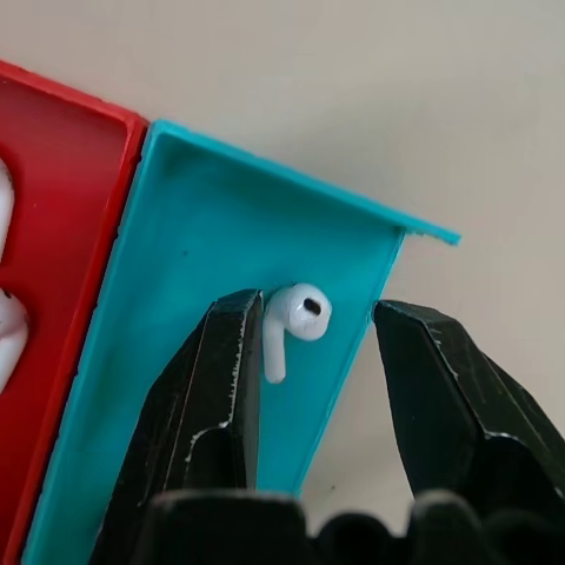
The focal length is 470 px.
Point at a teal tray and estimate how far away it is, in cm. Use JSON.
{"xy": [220, 220], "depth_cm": 11.8}
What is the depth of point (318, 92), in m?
0.121
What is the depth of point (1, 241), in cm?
10.9
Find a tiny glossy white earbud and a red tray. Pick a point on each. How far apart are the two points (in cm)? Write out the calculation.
Tiny glossy white earbud: pixel (299, 308), depth ≈ 12.1 cm
Red tray: pixel (70, 146), depth ≈ 10.7 cm
Offset across the image ≈ 6.6 cm
Depth offset = 12.1 - 10.7 = 1.4 cm
Distance = √(offset across the image² + depth offset²) = √(6.6² + 1.4²) = 6.7 cm
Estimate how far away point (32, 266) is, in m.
0.113
